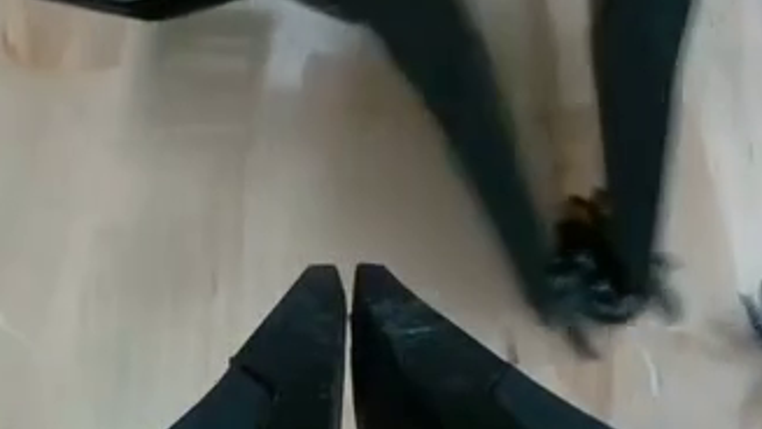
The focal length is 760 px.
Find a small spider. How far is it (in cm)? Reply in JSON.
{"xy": [595, 301], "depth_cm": 14.1}
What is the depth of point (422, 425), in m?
0.071
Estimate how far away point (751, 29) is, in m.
0.167
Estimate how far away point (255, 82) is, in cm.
18.0
